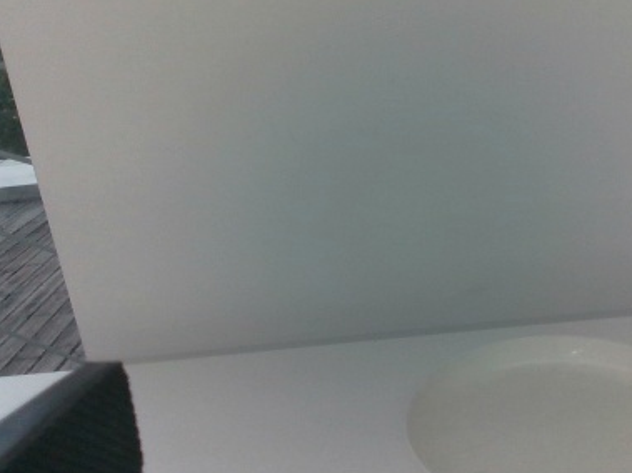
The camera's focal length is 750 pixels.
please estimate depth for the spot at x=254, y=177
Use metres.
0.608 meters
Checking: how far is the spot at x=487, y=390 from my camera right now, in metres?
0.515 meters
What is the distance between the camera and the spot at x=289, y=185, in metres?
0.609 meters
